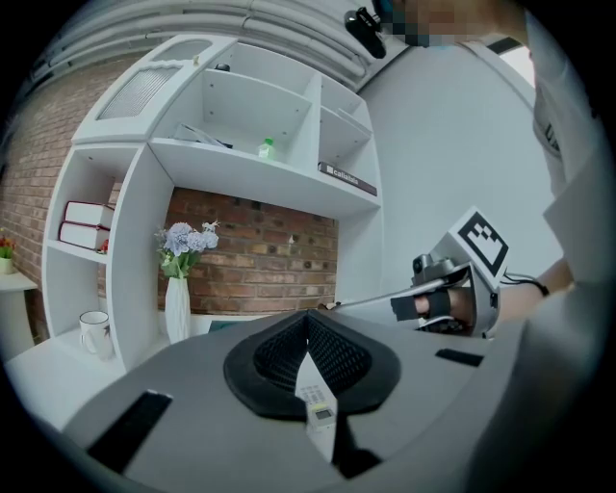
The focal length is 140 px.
<question>Is the surface at (423, 255) or is the surface at (428, 146) the farther one from the camera?
A: the surface at (423, 255)
B: the surface at (428, 146)</question>
<answer>B</answer>
<question>Camera-to-surface at (180, 276) range?
A: 29.6 centimeters
B: 55.7 centimeters</question>
<answer>A</answer>
<question>For this photo, is the surface at (274, 223) or the surface at (405, 301) closer to the camera?
A: the surface at (405, 301)
B: the surface at (274, 223)</question>
<answer>A</answer>
<question>The surface at (290, 251) — depth?
A: 63.8 centimeters
B: 89.5 centimeters
C: 125.7 centimeters</question>
<answer>A</answer>
